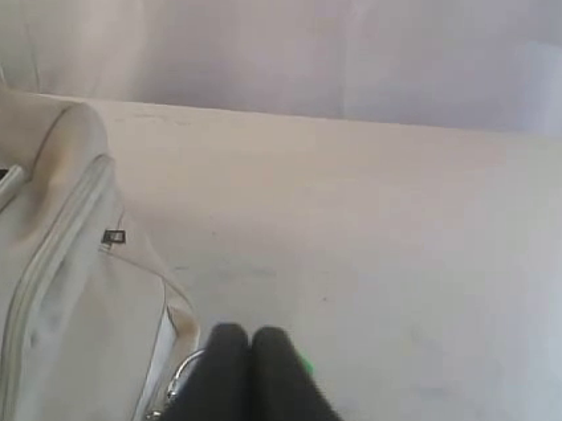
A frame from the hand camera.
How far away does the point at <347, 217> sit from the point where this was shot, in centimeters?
61.7 centimeters or so.
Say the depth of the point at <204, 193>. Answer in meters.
Depth: 0.643 meters.
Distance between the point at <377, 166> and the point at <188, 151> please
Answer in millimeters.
About 200 millimeters.
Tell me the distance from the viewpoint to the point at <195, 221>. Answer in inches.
24.1 inches from the camera.
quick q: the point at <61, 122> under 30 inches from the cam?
Yes
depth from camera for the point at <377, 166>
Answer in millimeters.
Estimated at 682 millimeters.
